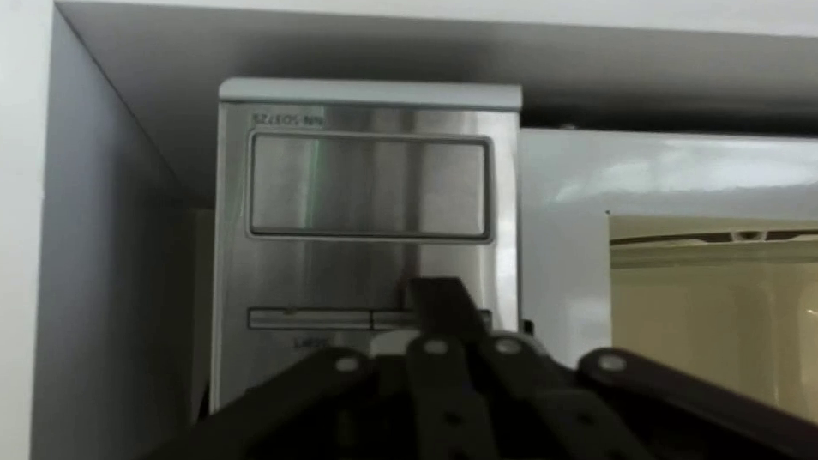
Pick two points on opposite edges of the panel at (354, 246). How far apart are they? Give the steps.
True size: about 8.5 cm
Opposite edges: (215, 244), (518, 250)
Size in the image = sqrt((518 - 215)^2 + (250 - 244)^2) = 303 px
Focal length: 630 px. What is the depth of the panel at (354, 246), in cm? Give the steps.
Depth = focal length * true size / size in the image = 630 * 8.5 / 303 = 17.7 cm
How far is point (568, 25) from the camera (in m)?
0.171
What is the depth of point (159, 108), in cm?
25.1
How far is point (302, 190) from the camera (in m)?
0.173
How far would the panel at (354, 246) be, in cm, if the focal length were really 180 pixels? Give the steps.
Depth = focal length * true size / size in the image = 180 * 8.5 / 303 = 5.0 cm
